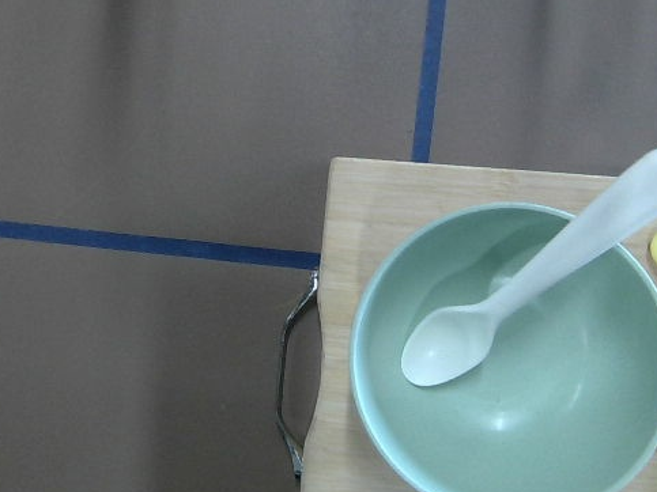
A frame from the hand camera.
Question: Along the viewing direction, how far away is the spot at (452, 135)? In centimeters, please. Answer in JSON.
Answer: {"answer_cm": 35.5}

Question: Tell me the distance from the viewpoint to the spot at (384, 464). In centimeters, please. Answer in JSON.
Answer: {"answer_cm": 34.2}

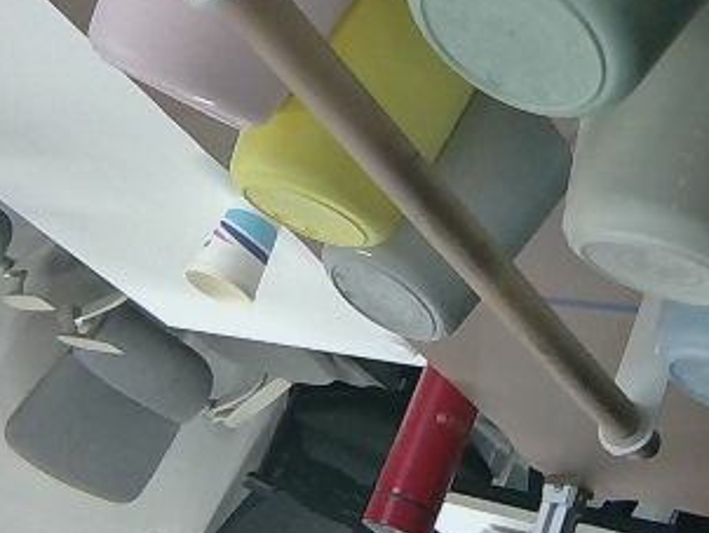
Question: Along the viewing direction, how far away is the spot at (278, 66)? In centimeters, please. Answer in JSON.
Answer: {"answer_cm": 24.6}

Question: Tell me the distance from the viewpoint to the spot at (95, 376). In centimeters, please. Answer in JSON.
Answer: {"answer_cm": 278.9}

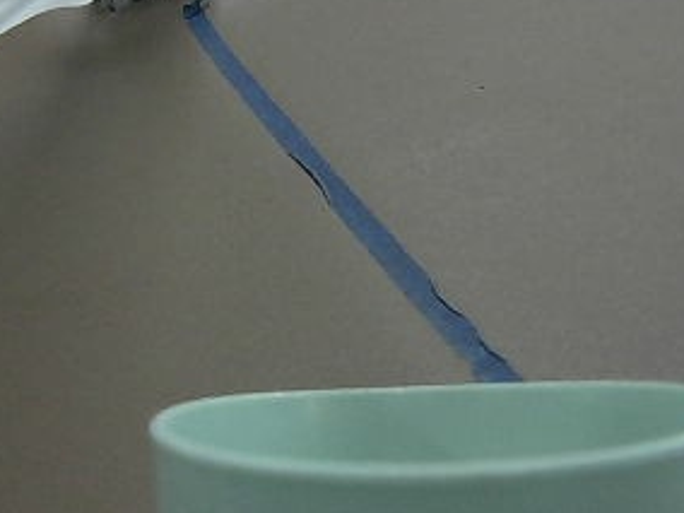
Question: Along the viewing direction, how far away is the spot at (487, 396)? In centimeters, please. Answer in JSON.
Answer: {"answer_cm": 18.7}

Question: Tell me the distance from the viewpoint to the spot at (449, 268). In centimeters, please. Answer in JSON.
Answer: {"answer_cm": 35.6}

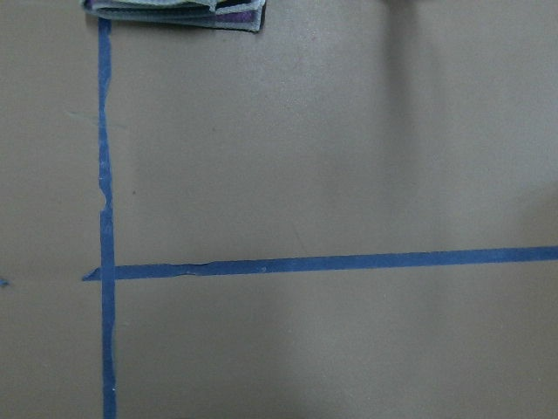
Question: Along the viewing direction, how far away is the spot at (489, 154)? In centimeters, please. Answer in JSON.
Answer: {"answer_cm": 29.4}

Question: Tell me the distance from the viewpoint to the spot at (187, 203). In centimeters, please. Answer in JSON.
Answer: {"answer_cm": 29.6}

